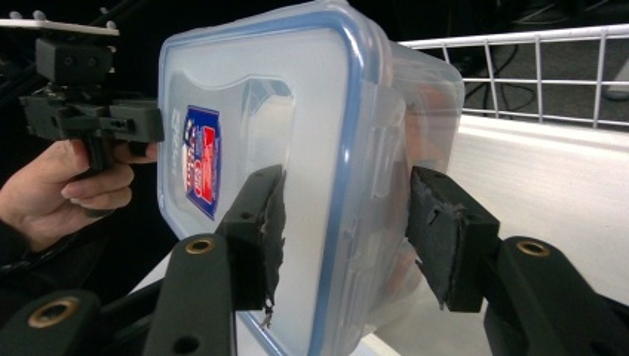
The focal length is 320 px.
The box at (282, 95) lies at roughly 11 cm from the camera.
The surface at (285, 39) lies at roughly 11 cm from the camera.
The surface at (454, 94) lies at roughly 15 cm from the camera.
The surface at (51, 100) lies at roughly 23 cm from the camera.
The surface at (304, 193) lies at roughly 10 cm from the camera.
